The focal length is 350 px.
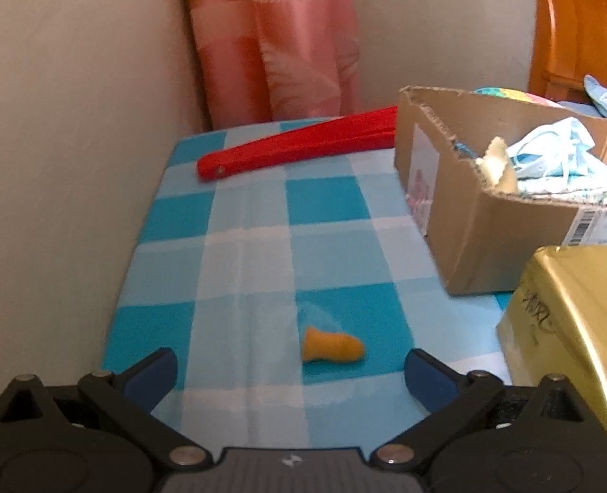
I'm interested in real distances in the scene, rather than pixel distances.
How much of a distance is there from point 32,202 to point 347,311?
16.1 centimetres

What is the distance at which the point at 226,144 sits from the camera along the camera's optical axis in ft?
1.074

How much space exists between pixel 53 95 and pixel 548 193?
0.973ft

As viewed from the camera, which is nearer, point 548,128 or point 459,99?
point 548,128

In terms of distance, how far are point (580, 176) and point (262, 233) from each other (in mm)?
222

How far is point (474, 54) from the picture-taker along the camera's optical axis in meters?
0.888

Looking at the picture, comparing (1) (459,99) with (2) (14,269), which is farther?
(1) (459,99)

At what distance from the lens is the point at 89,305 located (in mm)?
162

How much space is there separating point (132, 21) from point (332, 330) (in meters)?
0.288

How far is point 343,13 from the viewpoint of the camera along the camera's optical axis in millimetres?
423

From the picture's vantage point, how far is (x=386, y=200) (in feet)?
0.805

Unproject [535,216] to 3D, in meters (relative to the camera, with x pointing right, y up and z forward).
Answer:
(0.104, 0.015, 0.133)

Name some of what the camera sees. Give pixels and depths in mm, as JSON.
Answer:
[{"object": "checked tablecloth", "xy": [244, 215], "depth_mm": 241}, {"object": "small orange foam earplug", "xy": [332, 350], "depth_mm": 150}, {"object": "long red plastic strip", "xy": [296, 149], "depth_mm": 288}, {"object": "open brown cardboard box", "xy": [476, 229], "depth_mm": 145}]

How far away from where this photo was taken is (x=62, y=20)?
131 millimetres

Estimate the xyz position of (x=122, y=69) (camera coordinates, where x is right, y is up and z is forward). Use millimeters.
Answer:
(-135, 137, 217)

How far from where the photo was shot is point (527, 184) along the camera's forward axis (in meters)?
0.204

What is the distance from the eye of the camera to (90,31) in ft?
0.537

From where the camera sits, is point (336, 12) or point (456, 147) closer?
point (456, 147)
